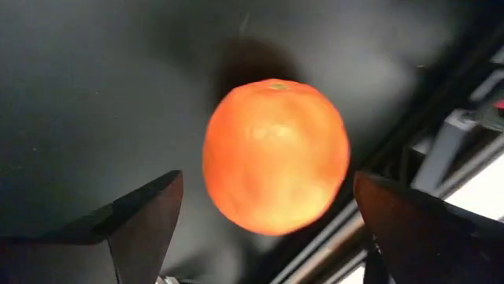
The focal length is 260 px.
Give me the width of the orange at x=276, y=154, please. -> ~68 millimeters.
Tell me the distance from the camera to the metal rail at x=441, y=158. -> ~168 millimeters.
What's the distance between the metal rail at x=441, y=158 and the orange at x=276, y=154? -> ~134 millimeters.
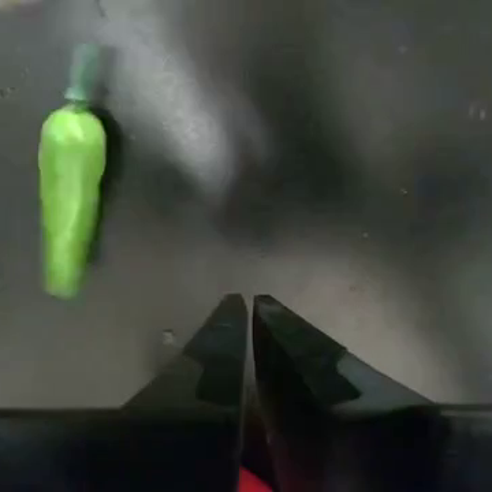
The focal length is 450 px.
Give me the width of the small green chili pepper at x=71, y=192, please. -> ~17 millimeters.
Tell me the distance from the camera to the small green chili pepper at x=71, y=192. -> ~118 millimeters.
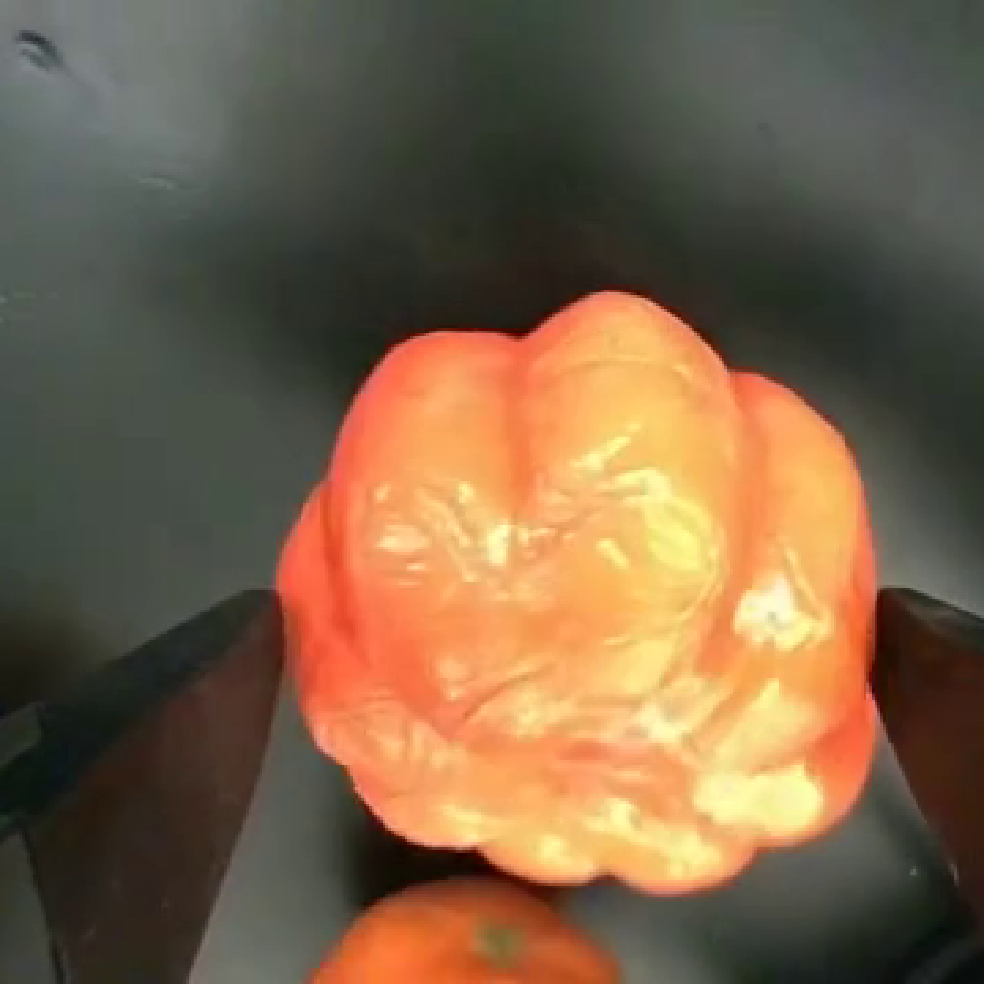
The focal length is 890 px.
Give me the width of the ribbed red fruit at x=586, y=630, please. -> ~69 millimeters.
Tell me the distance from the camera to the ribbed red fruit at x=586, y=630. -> ~88 millimeters.
